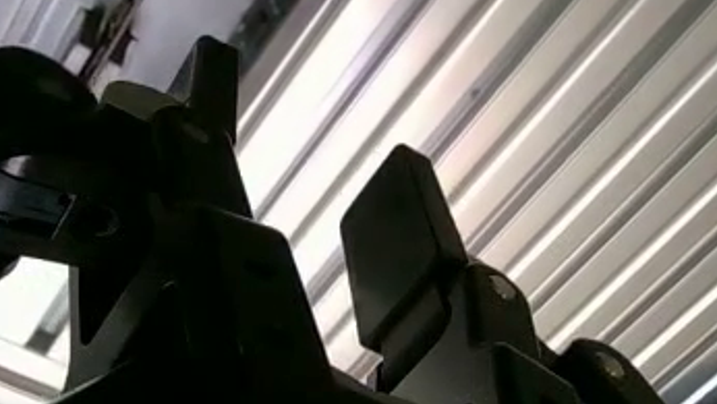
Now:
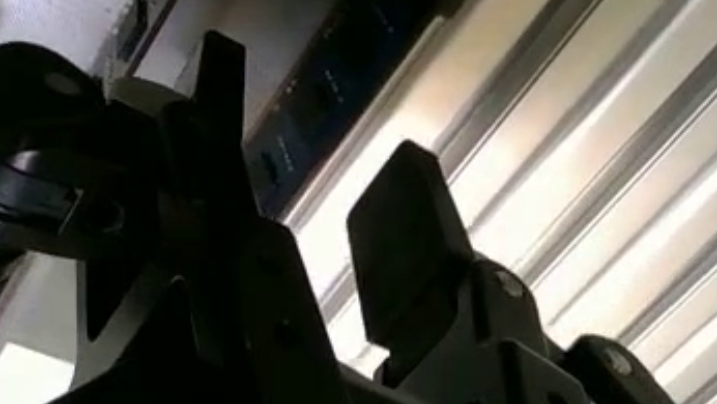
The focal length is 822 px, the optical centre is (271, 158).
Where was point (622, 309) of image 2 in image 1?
[521, 167]
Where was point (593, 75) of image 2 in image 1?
out of view
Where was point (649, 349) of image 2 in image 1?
[544, 202]
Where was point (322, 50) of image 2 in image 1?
out of view
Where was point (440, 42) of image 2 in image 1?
out of view
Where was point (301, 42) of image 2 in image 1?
out of view
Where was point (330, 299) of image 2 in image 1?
[306, 141]
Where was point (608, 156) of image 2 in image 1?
[503, 40]
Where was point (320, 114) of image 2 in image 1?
out of view
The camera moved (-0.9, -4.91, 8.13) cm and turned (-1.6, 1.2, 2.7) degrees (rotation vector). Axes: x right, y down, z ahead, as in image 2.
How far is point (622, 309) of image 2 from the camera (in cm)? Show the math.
Same point in image 1: (521, 167)
Lens distortion: small
Corrected for the turn = (521, 167) rotated by (1.6, -1.2, -2.7) degrees = (502, 133)
Disparity in y = 133 − 309 = -176 px
Pixels from centre = 133 − 158 = -25 px
Depth = (focal length × move down − pixels from centre × move ahead) ÷ disparity = (822 × (-4.91) − (-25) × 8.13) ÷ (-176) = (-4036.02 − (-203.25)) ÷ (-176) = -3832.77 ÷ (-176) = 21.8 cm
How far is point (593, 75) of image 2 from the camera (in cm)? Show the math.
Same point in image 1: out of view, so can't triangulate
Estimated depth ≈ 17.6 cm
